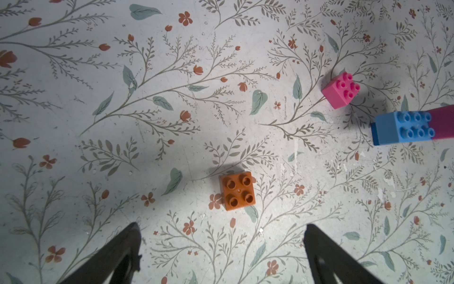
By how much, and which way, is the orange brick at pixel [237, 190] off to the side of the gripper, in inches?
right: 0.4in
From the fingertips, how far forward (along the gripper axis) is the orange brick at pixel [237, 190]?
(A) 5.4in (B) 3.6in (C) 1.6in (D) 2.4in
(D) 2.4in
